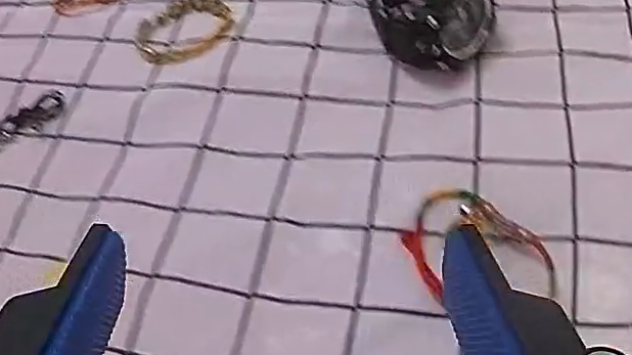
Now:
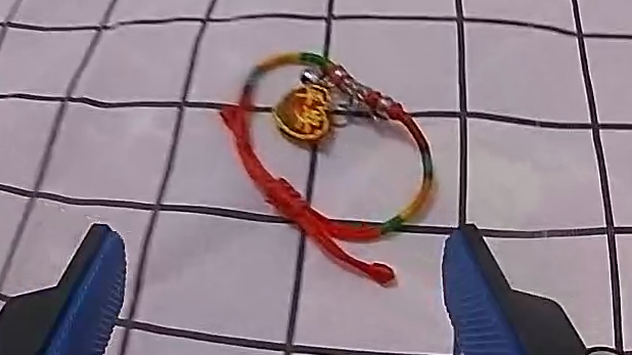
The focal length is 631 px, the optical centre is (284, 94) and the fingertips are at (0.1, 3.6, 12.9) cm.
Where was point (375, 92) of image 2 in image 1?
[515, 223]
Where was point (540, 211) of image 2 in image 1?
[626, 309]
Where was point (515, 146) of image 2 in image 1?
[611, 262]
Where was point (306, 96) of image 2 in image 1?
[466, 226]
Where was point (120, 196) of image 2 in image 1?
[325, 299]
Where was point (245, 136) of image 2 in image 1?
[421, 254]
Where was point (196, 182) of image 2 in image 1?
[386, 289]
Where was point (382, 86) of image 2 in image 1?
[519, 218]
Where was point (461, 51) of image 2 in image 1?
[574, 189]
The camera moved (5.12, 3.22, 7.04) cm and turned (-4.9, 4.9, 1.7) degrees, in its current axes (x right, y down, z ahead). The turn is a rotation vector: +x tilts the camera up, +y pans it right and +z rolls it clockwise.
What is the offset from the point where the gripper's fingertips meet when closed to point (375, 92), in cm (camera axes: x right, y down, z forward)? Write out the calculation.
In image 1: (515, 223)
Lens distortion: too large to triangulate
Estimated depth ~ 20.1 cm
Right of the camera = (x - centre x) * depth / focal length = (375 - 284) * 20.1 / 631 = 2.9 cm
Down from the camera = (y - centre y) * depth / focal length = (92 - 94) * 20.1 / 631 = -0.1 cm
From the fingertips = (right, down, depth) - fingertips = (2.9, -0.1, 20.1) - (0.1, 3.6, 12.9) = (2.8, -3.7, 7.2) cm
Between the fingers? no
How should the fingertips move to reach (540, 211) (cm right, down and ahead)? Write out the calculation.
In image 1: (626, 309)
Lens distortion: too large to triangulate
Estimated depth ~ 17.9 cm
Right of the camera ~ 7.8 cm
Down from the camera ~ 3.6 cm
From the fingertips = (right, down, depth) - fingertips = (7.8, 3.6, 17.9) - (0.1, 3.6, 12.9) = (7.7, 0.0, 5.0) cm
Between the fingers? no
